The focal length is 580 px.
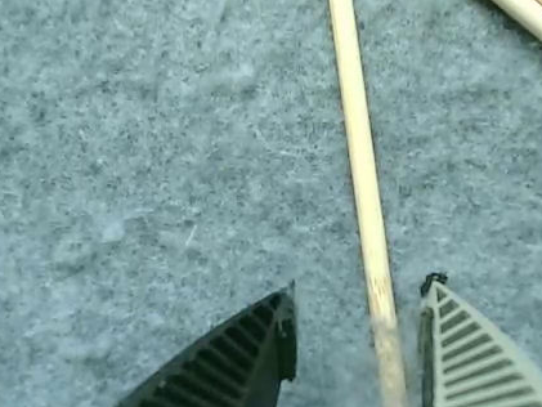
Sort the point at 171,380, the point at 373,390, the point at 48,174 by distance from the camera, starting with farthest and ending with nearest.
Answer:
the point at 48,174
the point at 373,390
the point at 171,380

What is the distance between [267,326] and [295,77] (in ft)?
0.204

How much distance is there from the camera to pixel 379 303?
0.132m

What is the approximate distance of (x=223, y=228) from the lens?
0.468 ft

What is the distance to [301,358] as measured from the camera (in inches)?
5.33

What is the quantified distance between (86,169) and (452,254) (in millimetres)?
93

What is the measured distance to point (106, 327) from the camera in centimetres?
14.7

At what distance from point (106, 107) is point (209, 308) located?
58mm

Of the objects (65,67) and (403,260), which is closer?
(403,260)

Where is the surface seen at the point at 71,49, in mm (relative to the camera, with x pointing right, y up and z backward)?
(-52, 40, -157)

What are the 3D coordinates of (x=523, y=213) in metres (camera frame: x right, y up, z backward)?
(0.057, -0.002, -0.128)

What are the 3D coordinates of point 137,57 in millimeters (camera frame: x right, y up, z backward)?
(-34, 37, -153)

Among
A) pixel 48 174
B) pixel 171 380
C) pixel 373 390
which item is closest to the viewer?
pixel 171 380

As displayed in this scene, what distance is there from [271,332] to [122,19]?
92mm

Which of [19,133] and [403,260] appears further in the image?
[19,133]

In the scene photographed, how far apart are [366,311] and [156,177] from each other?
0.201ft

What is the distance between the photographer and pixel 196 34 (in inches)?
5.90

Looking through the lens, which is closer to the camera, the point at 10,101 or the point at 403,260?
the point at 403,260

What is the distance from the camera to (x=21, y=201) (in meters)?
0.156

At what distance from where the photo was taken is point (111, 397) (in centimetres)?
14.5

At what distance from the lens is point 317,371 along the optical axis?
13.4 cm

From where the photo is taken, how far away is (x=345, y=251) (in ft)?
0.446

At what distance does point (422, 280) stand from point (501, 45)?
58 mm
